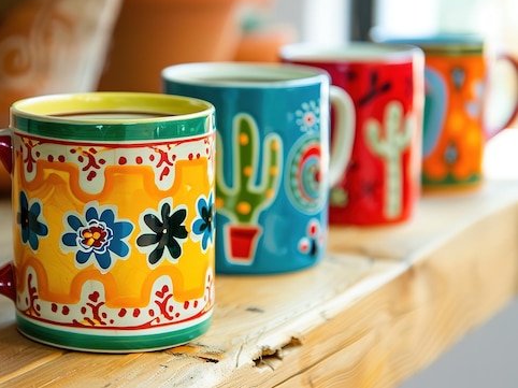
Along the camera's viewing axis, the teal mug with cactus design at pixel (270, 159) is 0.802 metres out.
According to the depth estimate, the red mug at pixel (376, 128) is 0.887 metres from the camera.
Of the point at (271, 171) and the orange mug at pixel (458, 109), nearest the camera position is the point at (271, 171).
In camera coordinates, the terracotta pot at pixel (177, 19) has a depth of 1.067 metres.
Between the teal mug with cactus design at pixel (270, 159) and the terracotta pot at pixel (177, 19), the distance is 0.287 metres.
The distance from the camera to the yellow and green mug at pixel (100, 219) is 0.693 metres.
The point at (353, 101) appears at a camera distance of 0.887 metres.
